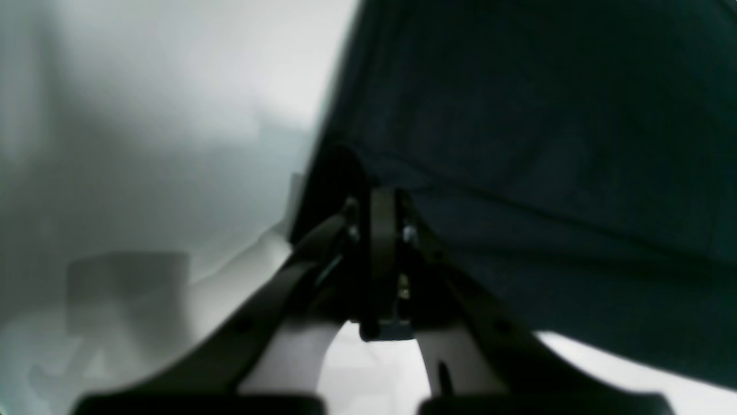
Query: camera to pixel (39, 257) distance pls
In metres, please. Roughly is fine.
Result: 0.14
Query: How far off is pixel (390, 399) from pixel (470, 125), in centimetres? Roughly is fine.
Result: 16
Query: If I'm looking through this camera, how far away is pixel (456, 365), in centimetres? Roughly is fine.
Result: 7
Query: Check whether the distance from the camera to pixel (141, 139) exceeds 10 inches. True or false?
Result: false
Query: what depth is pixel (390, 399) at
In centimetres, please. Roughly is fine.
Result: 17
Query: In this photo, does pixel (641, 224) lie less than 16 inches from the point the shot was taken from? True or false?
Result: true
